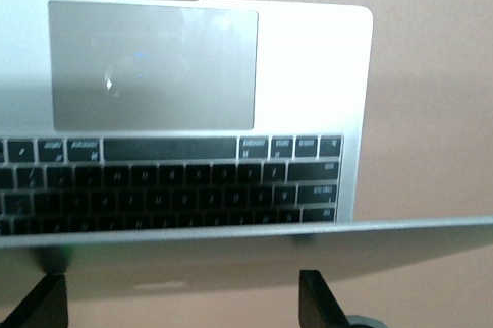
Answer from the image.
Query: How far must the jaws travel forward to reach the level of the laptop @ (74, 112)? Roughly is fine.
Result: 100mm.
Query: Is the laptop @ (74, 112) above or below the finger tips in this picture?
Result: In the picture, the laptop @ (74, 112) is above the finger tips.
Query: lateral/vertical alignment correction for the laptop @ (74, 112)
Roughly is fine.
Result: It needs 78mm to the left and 66mm up.
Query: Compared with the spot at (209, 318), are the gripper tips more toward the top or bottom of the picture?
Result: The gripper tips are closer to the top edge than the spot at (209, 318).
